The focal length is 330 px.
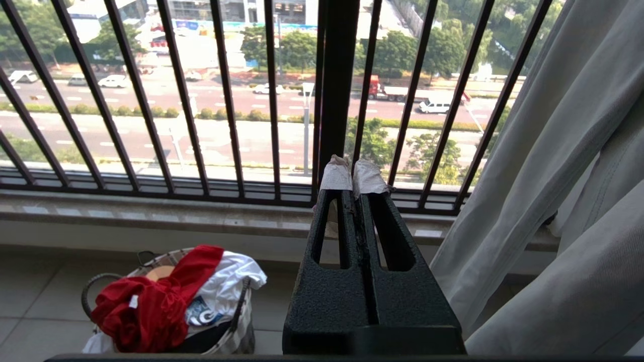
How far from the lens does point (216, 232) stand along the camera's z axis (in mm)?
1145

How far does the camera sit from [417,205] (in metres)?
1.123

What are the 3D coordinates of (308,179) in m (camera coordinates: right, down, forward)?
(-0.063, -0.019, 1.178)

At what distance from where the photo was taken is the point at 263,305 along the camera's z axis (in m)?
1.201

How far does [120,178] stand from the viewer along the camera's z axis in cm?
118.0

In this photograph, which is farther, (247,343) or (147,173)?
(147,173)

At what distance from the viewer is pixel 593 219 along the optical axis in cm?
38.1

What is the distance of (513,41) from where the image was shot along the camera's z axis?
801mm

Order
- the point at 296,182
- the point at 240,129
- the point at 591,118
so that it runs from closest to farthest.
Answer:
the point at 591,118 → the point at 240,129 → the point at 296,182

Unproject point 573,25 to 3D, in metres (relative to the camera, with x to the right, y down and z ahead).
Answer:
(0.305, -0.197, 0.401)

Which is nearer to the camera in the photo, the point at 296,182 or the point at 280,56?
the point at 280,56

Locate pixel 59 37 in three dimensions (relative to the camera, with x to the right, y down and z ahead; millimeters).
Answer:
(-704, -389, 851)

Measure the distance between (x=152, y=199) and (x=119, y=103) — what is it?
1.192 feet

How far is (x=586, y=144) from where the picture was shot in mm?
361

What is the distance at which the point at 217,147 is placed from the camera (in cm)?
107.7

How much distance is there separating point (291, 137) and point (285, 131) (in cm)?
2.8

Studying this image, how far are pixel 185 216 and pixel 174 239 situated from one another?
0.398 ft

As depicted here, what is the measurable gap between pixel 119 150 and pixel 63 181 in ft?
0.996

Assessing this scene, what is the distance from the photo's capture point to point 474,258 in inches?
22.43

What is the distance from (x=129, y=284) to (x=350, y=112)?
0.731m

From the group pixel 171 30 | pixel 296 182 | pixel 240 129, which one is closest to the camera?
pixel 171 30

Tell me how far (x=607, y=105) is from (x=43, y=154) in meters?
1.448

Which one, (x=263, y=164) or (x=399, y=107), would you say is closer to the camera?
(x=399, y=107)
